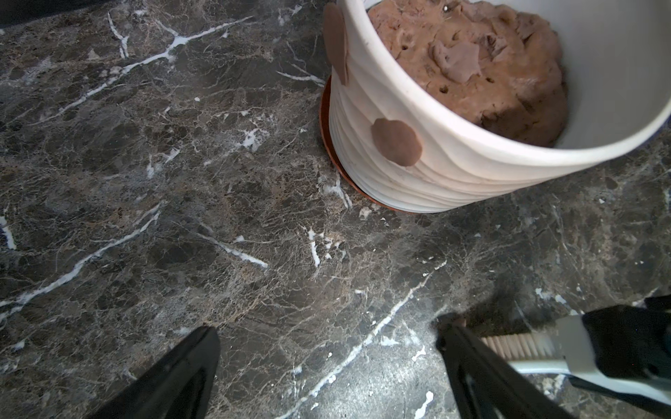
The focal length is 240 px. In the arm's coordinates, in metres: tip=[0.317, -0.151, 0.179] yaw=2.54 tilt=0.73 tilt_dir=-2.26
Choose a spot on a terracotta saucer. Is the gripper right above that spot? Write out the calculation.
Terracotta saucer: at (322, 127)
Spot straight below the gripper: (318, 295)
Error right in the picture: about 0.003 m
Error up in the picture: about 0.172 m
Picture right, in the arm's axes = (cos(yaw), sin(yaw)) = (cos(2.54), sin(2.54)) = (-0.824, 0.566)
Picture up, in the arm's axes = (-sin(yaw), cos(yaw)) = (-0.566, -0.824)
Move = error right * picture right + error up * picture up = 0.003 * (-0.824, 0.566) + 0.172 * (-0.566, -0.824) = (-0.100, -0.140) m
Goal = tip + move = (0.317, -0.151) + (-0.100, -0.140) = (0.217, -0.291) m
Length of the move = sqrt((-0.100)^2 + (-0.140)^2) = 0.172 m
Lined up (within 0.02 m)? 0.172 >= 0.02, so no
